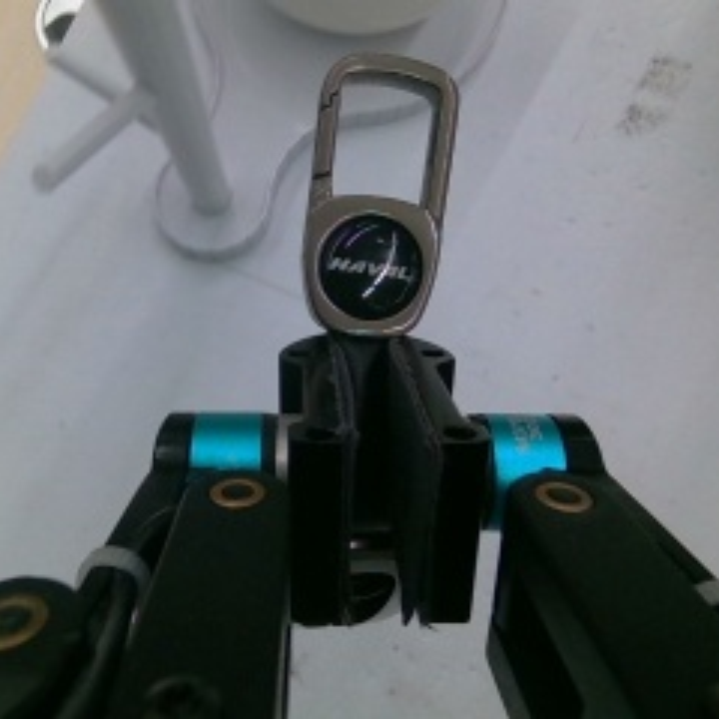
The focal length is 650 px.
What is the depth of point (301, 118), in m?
0.334
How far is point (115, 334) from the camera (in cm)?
33.1
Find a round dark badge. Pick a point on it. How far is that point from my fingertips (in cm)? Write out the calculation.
Where the fingertips would meet: pixel (355, 396), depth ~ 11.2 cm
Round dark badge: pixel (369, 262), depth ~ 11.6 cm
Ahead = object depth - fingertip depth = 11.6 - 11.2 = 0.4 cm
Right of the fingertips ~ 0.3 cm
Down from the fingertips ~ -2.4 cm
Straight-line distance = sqrt(ahead**2 + right**2 + down**2) = sqrt(0.4**2 + 0.3**2 + (-2.4)**2) = 2.5 cm
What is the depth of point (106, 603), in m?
0.064
